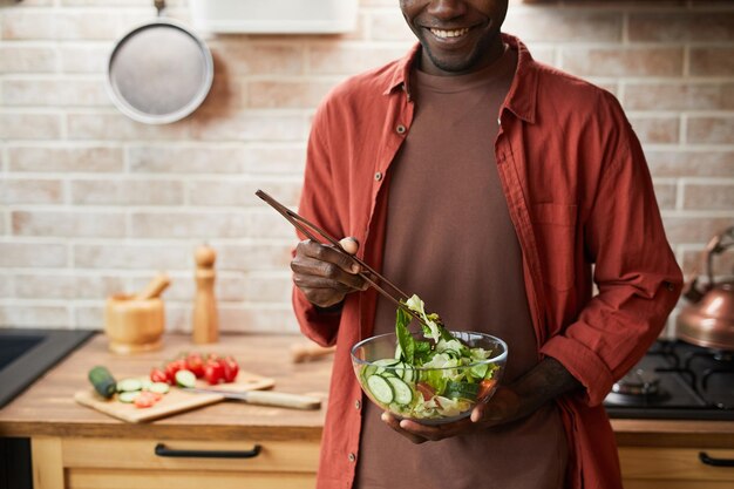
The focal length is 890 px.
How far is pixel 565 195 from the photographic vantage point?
149 cm

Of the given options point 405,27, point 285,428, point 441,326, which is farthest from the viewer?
point 405,27

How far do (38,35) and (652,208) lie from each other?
1.61m

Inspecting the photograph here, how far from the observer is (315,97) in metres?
2.28

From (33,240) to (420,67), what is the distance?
1281 millimetres

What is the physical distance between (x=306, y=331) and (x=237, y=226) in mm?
767

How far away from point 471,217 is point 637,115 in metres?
0.94

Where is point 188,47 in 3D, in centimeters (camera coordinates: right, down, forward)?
(-45, -50, 225)

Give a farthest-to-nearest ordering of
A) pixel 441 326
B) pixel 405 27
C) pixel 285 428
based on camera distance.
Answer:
pixel 405 27, pixel 285 428, pixel 441 326

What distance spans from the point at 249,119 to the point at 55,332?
77 cm

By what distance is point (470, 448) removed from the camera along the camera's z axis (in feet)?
4.87

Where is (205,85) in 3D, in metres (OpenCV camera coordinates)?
(-0.41, -0.40, 2.25)

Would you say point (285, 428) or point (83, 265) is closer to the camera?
point (285, 428)

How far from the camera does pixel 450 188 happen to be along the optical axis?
151cm

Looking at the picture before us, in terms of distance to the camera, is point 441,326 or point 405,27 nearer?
point 441,326

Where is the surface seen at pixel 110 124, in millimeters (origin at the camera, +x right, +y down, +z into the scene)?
(-664, -310, 2320)

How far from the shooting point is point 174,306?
7.83 feet

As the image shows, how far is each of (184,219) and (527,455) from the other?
1216 mm

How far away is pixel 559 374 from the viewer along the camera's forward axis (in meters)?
1.47

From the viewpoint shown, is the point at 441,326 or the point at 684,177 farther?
the point at 684,177

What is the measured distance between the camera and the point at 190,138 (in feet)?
7.60

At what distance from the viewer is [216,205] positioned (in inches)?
92.3

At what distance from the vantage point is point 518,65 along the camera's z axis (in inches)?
60.4
